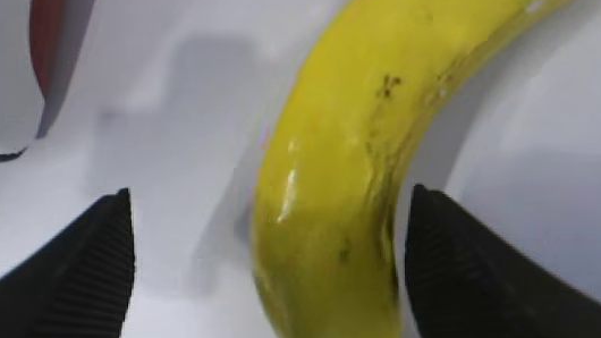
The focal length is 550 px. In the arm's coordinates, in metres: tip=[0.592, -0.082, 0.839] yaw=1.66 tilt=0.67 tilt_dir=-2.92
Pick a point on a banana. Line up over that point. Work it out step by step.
Banana: pixel (383, 154)
Where the gripper would land: (267, 227)
Offset right in the image ~ 0.025 m
Offset up in the image ~ 0.014 m
Image right, in the arm's axes = (cos(yaw), sin(yaw)) = (cos(1.66), sin(1.66)) = (-0.089, 0.996)
Image up, in the arm's axes = (-sin(yaw), cos(yaw)) = (-0.996, -0.089)
Move = offset right * image right + offset up * image up = 0.025 * (-0.089, 0.996) + 0.014 * (-0.996, -0.089) = (-0.016, 0.024) m
New position = tip + move = (0.592, -0.082) + (-0.016, 0.024) = (0.576, -0.058) m
Distance to move = sqrt((-0.016)**2 + 0.024**2) = 0.029 m
Lined up to begin with (within 0.02 m)? 0.029 >= 0.02, so no
